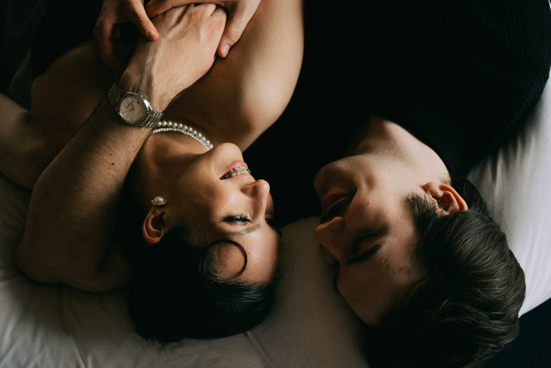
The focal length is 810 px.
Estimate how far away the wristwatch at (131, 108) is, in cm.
101.0
